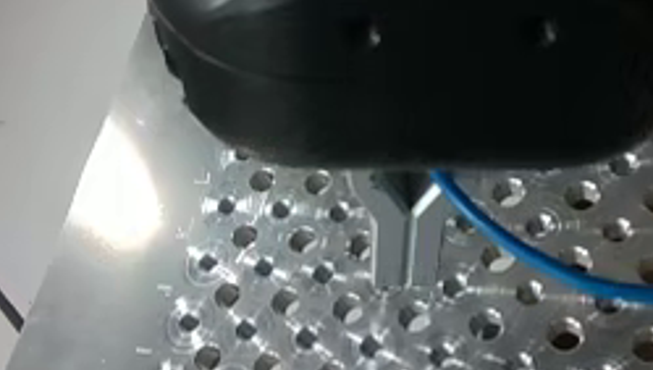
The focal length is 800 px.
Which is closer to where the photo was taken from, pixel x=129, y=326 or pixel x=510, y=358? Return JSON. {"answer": "pixel x=510, y=358"}
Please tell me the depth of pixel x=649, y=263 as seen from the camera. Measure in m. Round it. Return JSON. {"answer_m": 0.21}
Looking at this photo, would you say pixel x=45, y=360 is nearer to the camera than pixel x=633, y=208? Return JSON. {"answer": false}
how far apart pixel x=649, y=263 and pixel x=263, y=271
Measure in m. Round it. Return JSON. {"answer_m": 0.11}
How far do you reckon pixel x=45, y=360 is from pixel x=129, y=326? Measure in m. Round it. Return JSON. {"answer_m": 0.03}
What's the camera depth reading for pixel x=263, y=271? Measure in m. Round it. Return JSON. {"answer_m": 0.24}
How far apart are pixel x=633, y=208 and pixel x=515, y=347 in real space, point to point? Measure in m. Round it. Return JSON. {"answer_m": 0.05}
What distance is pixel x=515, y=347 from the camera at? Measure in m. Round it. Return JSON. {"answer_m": 0.20}
